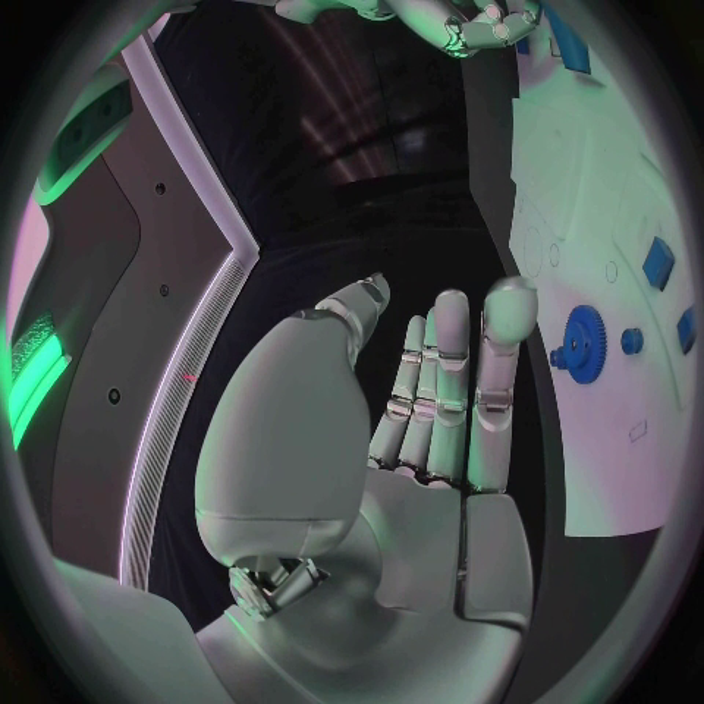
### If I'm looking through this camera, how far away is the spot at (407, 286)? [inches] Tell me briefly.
Close to 32 inches.

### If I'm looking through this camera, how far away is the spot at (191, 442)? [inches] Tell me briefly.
Close to 34 inches.

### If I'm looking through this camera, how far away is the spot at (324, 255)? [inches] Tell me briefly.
Close to 47 inches.

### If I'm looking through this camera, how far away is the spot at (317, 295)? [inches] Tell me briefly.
Close to 40 inches.

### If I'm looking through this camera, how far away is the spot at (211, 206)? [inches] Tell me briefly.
Close to 48 inches.

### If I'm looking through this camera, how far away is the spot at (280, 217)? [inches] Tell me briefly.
Close to 60 inches.

